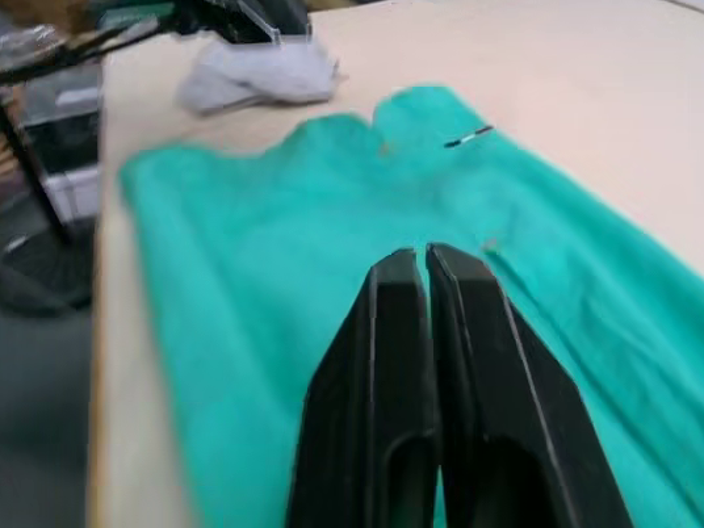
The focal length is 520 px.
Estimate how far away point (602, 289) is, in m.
0.215
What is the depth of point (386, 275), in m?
0.079
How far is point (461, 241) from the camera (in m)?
0.249
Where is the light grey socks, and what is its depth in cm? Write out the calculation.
Pixel: (256, 74)
Edges: (184, 79), (335, 63)
Size in the image = √((335 − 184)² + (79 − 63)²) = 152 px
Actual size ≈ 13.5 cm
Distance = focal length × actual size ÷ size in the image = 520 × 13.5 ÷ 152 = 46.2 cm
